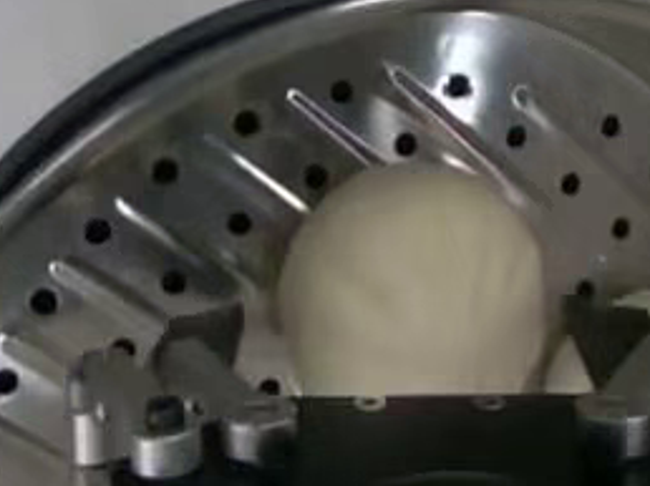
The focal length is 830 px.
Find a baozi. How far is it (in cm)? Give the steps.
Pixel: (411, 268)
Opposite edges: (280, 278), (542, 278)
Size in the image = 542 - 280 = 262 px
Real size: about 7.8 cm
Depth = focal length * real size / size in the image = 830 * 7.8 / 262 = 24.7 cm
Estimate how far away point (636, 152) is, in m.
0.264
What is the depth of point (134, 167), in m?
0.217
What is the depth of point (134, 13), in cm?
35.4
